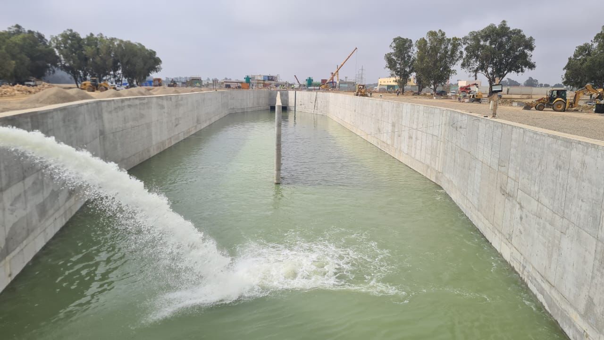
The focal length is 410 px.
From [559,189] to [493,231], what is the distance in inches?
187

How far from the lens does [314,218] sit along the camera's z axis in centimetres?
1733

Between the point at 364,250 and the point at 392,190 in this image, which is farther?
the point at 392,190

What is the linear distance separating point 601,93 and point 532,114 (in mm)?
9759

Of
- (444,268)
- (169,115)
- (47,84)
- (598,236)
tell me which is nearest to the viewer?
(598,236)

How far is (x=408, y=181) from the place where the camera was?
2416cm

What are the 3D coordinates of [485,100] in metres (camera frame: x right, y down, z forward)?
(22.39, -8.42, 49.56)

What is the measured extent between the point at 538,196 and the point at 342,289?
5.85 metres

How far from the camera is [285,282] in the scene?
11.8 meters

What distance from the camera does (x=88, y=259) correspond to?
514 inches

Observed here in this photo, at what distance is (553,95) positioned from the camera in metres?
29.9

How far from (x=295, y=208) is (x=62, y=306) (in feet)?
33.8

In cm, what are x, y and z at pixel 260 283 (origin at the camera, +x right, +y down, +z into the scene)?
(-120, 325, 1171)

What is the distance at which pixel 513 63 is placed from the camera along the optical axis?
60312 millimetres

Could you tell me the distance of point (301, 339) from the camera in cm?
945

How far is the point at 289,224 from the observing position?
54.2 feet

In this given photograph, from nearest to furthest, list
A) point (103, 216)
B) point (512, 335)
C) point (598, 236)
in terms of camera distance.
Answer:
point (598, 236), point (512, 335), point (103, 216)

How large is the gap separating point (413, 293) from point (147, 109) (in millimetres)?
23224

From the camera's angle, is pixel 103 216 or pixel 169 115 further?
pixel 169 115

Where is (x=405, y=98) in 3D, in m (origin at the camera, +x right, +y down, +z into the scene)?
(15.22, -10.49, 60.06)

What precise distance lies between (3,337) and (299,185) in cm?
1555

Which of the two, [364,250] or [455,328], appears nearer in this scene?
[455,328]

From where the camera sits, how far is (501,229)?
527 inches
